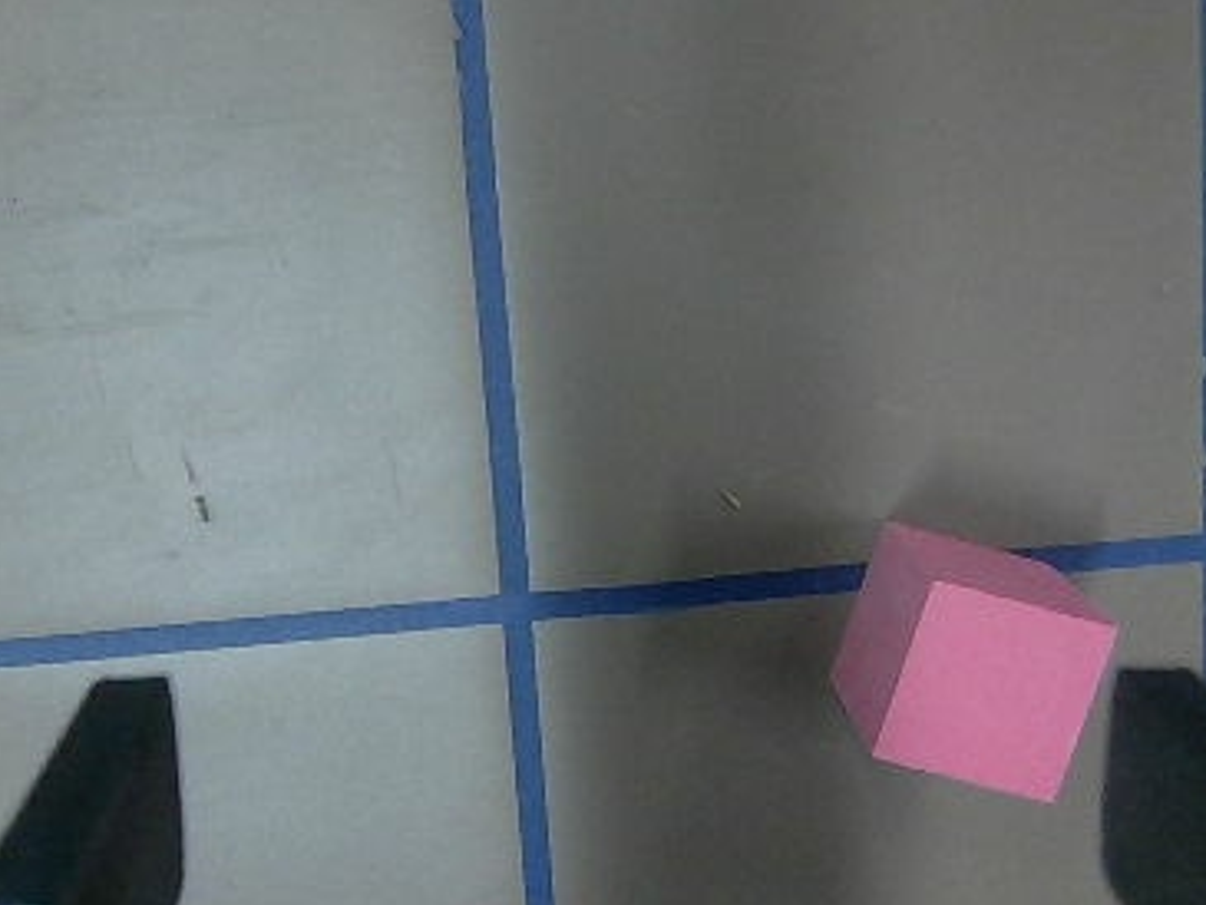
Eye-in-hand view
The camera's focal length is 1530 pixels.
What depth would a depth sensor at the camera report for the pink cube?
Approx. 46.7 centimetres
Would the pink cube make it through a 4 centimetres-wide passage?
No
